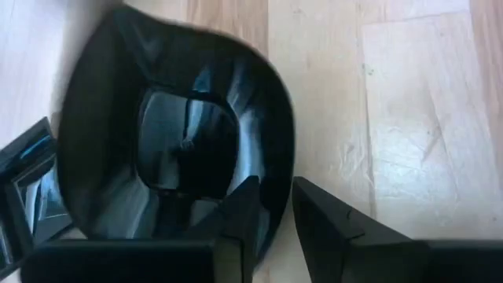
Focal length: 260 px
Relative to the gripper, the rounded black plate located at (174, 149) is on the left.
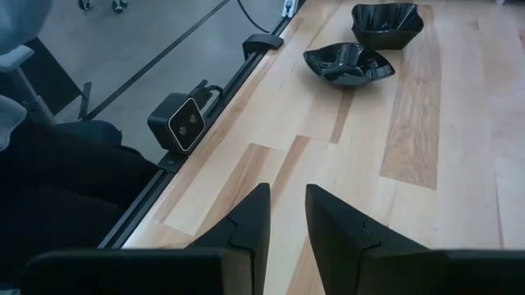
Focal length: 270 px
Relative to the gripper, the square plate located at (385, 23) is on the right.
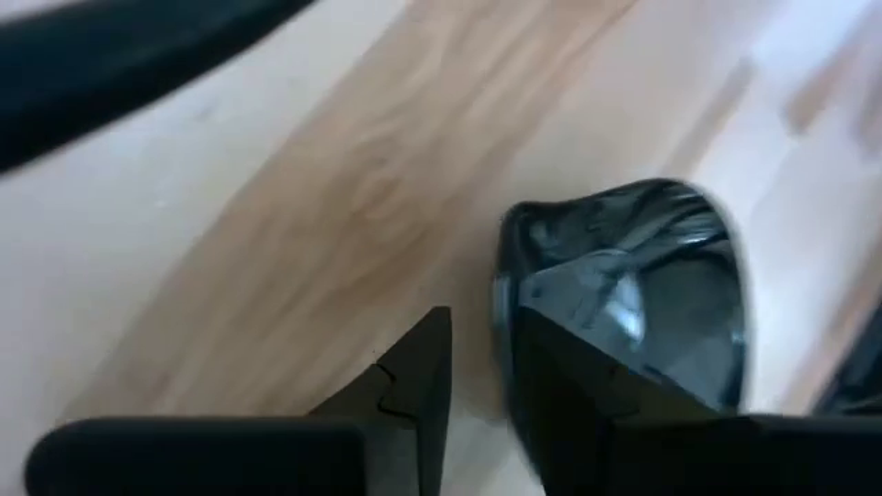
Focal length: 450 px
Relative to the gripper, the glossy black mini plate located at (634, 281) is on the right.
